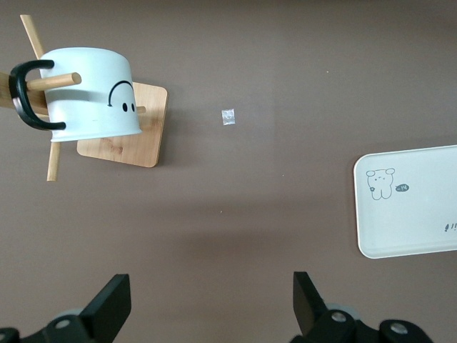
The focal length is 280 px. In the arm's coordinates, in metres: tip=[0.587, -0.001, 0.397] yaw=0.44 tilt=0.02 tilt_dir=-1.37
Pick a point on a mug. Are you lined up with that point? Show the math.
Mug: at (97, 107)
Going straight down, the gripper lands at: (226, 184)
Gap right in the image ≈ -0.120 m
Gap up in the image ≈ 0.119 m
Image right, in the arm's axes = (cos(yaw), sin(yaw)) = (cos(0.44), sin(0.44)) = (0.905, 0.426)
Image up, in the arm's axes = (-sin(yaw), cos(yaw)) = (-0.426, 0.905)
Move = gap right × image right + gap up × image up = -0.120 × (0.905, 0.426) + 0.119 × (-0.426, 0.905) = (-0.159, 0.057) m
Goal = tip + move = (0.587, -0.001) + (-0.159, 0.057) = (0.428, 0.056) m
Length of the move = √((-0.159)² + 0.057²) = 0.169 m
Lined up (within 0.02 m)? 0.169 ≥ 0.02, so no
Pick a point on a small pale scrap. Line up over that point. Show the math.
Small pale scrap: at (227, 113)
Going straight down, the gripper lands at: (226, 184)
Gap right in the image ≈ 0.004 m
Gap up in the image ≈ 0.142 m
Image right, in the arm's axes = (cos(yaw), sin(yaw)) = (cos(0.44), sin(0.44)) = (0.905, 0.426)
Image up, in the arm's axes = (-sin(yaw), cos(yaw)) = (-0.426, 0.905)
Move = gap right × image right + gap up × image up = 0.004 × (0.905, 0.426) + 0.142 × (-0.426, 0.905) = (-0.057, 0.130) m
Goal = tip + move = (0.587, -0.001) + (-0.057, 0.130) = (0.530, 0.129) m
Length of the move = √((-0.057)² + 0.130²) = 0.142 m
Lined up already (within 0.02 m)? 0.142 ≥ 0.02, so no
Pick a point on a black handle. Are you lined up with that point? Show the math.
Black handle: at (18, 85)
Going straight down, the gripper lands at: (226, 184)
Gap right in the image ≈ -0.169 m
Gap up in the image ≈ 0.134 m
Image right, in the arm's axes = (cos(yaw), sin(yaw)) = (cos(0.44), sin(0.44)) = (0.905, 0.426)
Image up, in the arm's axes = (-sin(yaw), cos(yaw)) = (-0.426, 0.905)
Move = gap right × image right + gap up × image up = -0.169 × (0.905, 0.426) + 0.134 × (-0.426, 0.905) = (-0.210, 0.049) m
Goal = tip + move = (0.587, -0.001) + (-0.210, 0.049) = (0.377, 0.048) m
Length of the move = √((-0.210)² + 0.049²) = 0.216 m
Lined up (within 0.02 m)? 0.216 ≥ 0.02, so no
